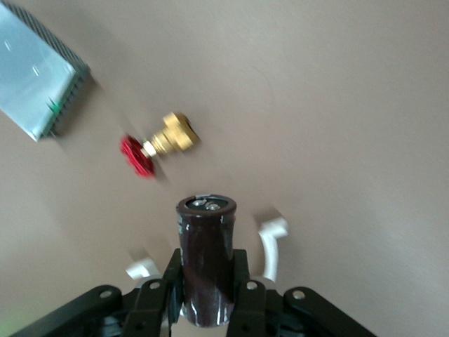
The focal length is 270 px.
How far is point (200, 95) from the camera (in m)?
0.295
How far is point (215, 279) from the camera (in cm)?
13.3
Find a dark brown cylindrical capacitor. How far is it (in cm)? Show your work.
Position in the image: (205, 252)
Opposite edges: (181, 260), (233, 260)
Size in pixels = 233 - 181 = 52 px
Physical size: about 2.6 cm
Depth = focal length * physical size / size in pixels = 270 * 2.6 / 52 = 13.5 cm
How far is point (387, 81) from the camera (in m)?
0.256
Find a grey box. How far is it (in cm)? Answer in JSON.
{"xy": [35, 91], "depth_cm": 29.3}
